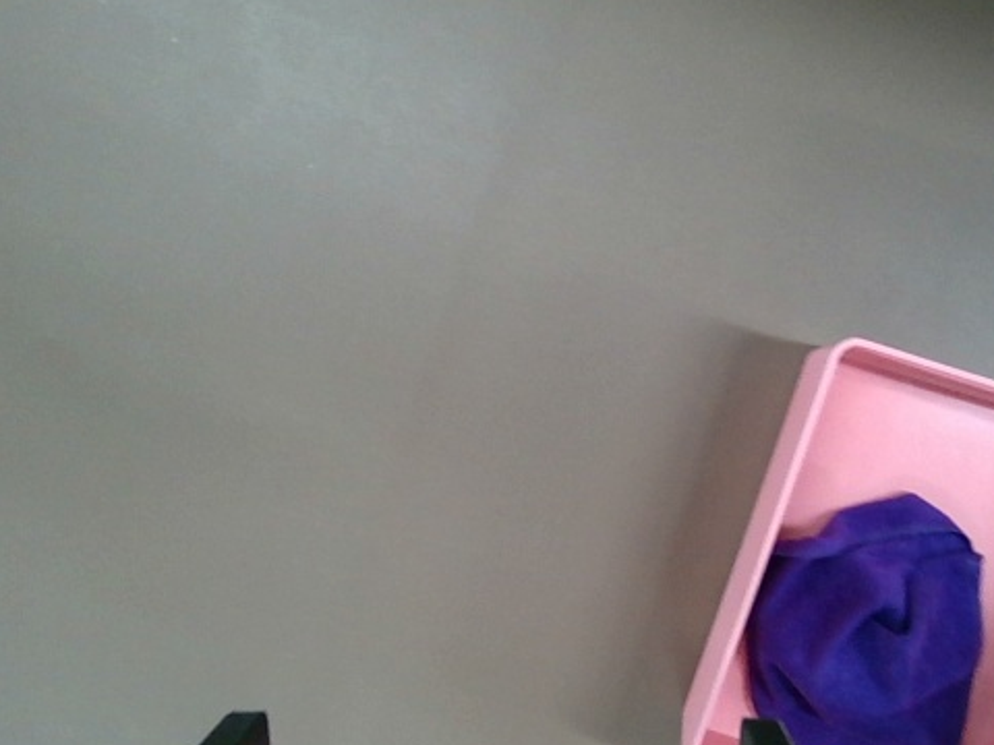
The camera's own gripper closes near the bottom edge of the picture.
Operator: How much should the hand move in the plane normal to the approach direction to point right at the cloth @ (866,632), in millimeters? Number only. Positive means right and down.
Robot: [+222, +114]
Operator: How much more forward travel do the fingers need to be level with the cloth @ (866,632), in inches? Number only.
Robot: 14.7
